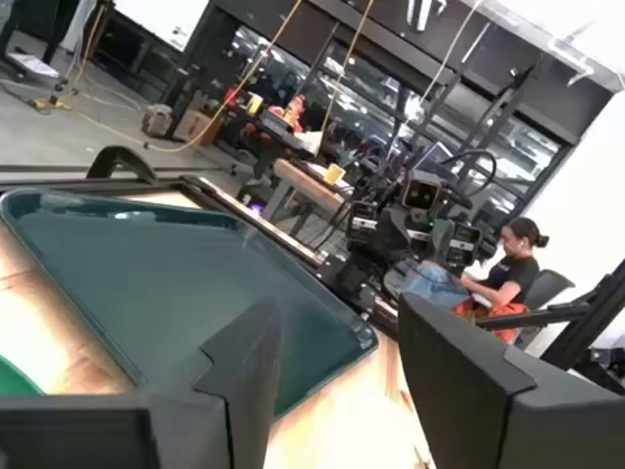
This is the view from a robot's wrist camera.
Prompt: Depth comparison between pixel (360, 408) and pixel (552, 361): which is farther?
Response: Pixel (552, 361)

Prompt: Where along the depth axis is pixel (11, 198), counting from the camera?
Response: About 0.398 m

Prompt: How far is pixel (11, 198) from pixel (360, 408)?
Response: About 0.430 m

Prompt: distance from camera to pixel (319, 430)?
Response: About 0.407 m

